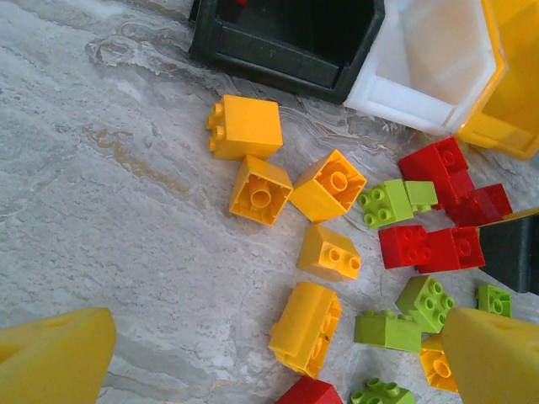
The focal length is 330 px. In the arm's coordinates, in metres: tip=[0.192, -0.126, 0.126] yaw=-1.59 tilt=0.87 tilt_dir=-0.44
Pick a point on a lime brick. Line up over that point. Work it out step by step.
Lime brick: at (384, 330)
Spot straight below the gripper: (191, 320)
Gap right in the image ≈ 0.120 m
Gap up in the image ≈ -0.007 m
Image right, in the arm's axes = (cos(yaw), sin(yaw)) = (cos(-1.59), sin(-1.59)) = (-0.019, -1.000)
Image up, in the arm's axes = (-sin(yaw), cos(yaw)) = (1.000, -0.019)
Move = gap right × image right + gap up × image up = 0.120 × (-0.019, -1.000) + (-0.007) × (1.000, -0.019) = (-0.009, -0.120) m
Goal = tip + move = (0.192, -0.126) + (-0.009, -0.120) = (0.183, -0.246) m
Length of the move = √((-0.009)² + (-0.120)²) = 0.120 m
Lined up already (within 0.02 m)? 0.120 ≥ 0.02, so no
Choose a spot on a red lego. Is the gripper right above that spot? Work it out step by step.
Red lego: at (402, 243)
Spot straight below the gripper: (191, 320)
Gap right in the image ≈ 0.155 m
Gap up in the image ≈ 0.056 m
Image right, in the arm's axes = (cos(yaw), sin(yaw)) = (cos(-1.59), sin(-1.59)) = (-0.019, -1.000)
Image up, in the arm's axes = (-sin(yaw), cos(yaw)) = (1.000, -0.019)
Move = gap right × image right + gap up × image up = 0.155 × (-0.019, -1.000) + 0.056 × (1.000, -0.019) = (0.053, -0.156) m
Goal = tip + move = (0.192, -0.126) + (0.053, -0.156) = (0.245, -0.282) m
Length of the move = √(0.053² + (-0.156)²) = 0.165 m
Lined up (within 0.02 m)? 0.165 ≥ 0.02, so no
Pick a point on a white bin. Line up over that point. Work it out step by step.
White bin: at (429, 65)
Spot straight below the gripper: (191, 320)
Gap right in the image ≈ 0.211 m
Gap up in the image ≈ 0.239 m
Image right, in the arm's axes = (cos(yaw), sin(yaw)) = (cos(-1.59), sin(-1.59)) = (-0.019, -1.000)
Image up, in the arm's axes = (-sin(yaw), cos(yaw)) = (1.000, -0.019)
Move = gap right × image right + gap up × image up = 0.211 × (-0.019, -1.000) + 0.239 × (1.000, -0.019) = (0.235, -0.216) m
Goal = tip + move = (0.192, -0.126) + (0.235, -0.216) = (0.427, -0.342) m
Length of the move = √(0.235² + (-0.216)²) = 0.319 m
Lined up already (within 0.02 m)? 0.319 ≥ 0.02, so no
